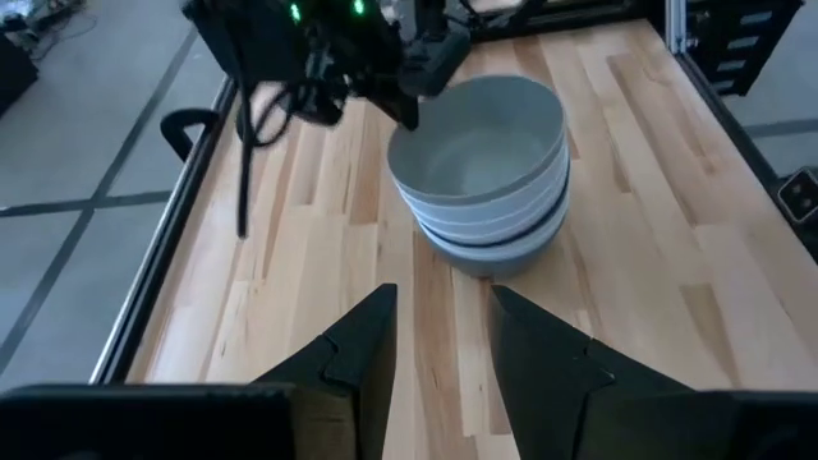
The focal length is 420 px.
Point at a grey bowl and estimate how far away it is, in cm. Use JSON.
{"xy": [483, 145], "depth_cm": 41.7}
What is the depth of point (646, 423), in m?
0.048
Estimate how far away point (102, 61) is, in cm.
281.3
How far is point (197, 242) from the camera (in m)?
0.545
